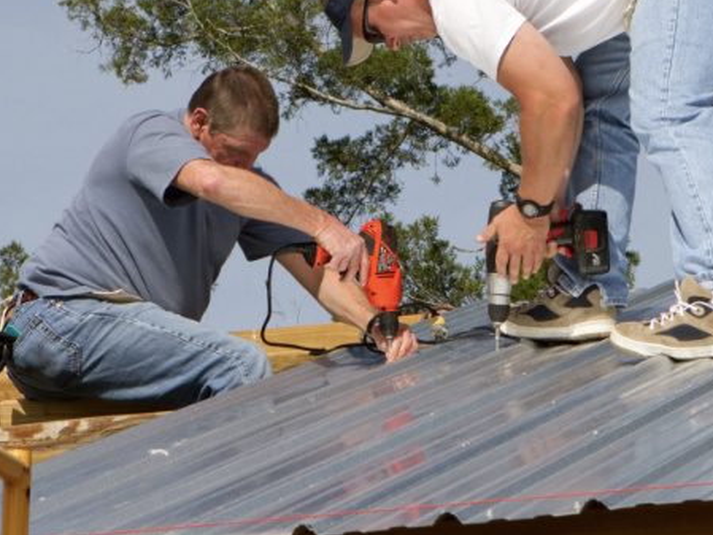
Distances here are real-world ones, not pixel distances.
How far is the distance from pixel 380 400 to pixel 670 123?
130 centimetres

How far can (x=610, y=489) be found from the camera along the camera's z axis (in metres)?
8.32

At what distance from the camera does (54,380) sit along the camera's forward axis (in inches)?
547

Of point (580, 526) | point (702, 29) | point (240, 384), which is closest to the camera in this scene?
point (580, 526)

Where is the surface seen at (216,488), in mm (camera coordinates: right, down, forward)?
(-350, 552, 9678)

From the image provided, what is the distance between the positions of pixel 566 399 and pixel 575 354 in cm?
156

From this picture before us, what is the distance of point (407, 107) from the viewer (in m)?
42.7

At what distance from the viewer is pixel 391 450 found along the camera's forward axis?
999 cm

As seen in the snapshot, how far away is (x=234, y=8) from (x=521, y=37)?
3220cm

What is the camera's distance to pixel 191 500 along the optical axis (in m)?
9.40

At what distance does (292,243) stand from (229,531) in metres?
5.85

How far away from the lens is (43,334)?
13.6m

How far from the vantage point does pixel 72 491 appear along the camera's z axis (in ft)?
33.8

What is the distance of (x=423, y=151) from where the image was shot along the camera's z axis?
4326 centimetres

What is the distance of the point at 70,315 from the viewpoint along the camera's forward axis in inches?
535

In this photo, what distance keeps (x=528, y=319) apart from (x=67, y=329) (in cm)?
169

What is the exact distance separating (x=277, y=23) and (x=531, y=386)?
31.3 metres

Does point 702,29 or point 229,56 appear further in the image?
point 229,56

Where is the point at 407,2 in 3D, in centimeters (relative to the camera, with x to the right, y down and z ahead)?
(16, -81, 1183)

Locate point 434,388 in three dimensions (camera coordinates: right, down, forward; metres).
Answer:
(0.24, 0.37, 11.82)

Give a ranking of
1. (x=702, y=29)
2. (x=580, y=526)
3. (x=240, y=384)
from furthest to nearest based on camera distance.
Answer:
(x=240, y=384) → (x=702, y=29) → (x=580, y=526)

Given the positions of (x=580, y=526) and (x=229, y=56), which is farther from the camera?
(x=229, y=56)

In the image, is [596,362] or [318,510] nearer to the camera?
[318,510]
